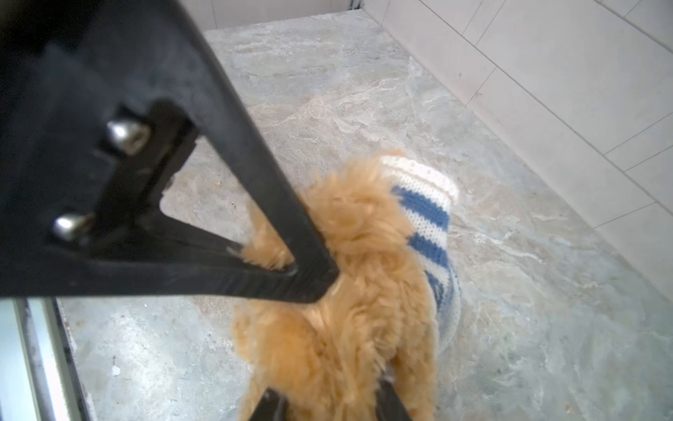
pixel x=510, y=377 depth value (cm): 28.4
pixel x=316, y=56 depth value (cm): 48.3
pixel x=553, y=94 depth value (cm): 42.1
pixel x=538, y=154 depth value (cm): 46.9
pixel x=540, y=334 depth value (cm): 31.6
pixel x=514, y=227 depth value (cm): 38.9
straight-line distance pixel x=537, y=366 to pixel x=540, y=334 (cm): 4.0
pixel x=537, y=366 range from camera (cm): 29.7
